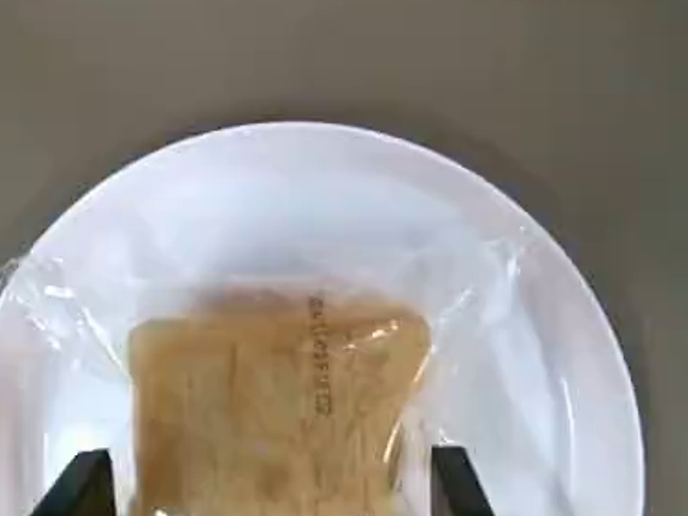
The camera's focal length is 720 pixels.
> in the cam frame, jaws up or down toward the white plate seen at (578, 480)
down
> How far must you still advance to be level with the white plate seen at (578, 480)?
3 centimetres
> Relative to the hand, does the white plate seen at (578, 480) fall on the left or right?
right
